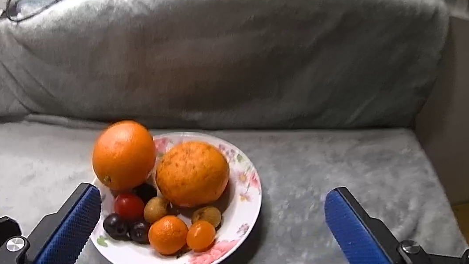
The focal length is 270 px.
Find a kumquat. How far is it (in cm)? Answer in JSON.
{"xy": [201, 236], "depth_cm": 21.2}
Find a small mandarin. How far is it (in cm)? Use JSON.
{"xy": [168, 234], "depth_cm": 21.3}
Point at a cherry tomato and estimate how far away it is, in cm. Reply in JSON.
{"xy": [129, 206], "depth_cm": 24.6}
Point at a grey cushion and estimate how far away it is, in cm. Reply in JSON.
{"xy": [205, 48], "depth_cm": 30.8}
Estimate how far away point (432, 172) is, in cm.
25.3
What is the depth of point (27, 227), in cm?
25.0
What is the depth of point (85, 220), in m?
0.093
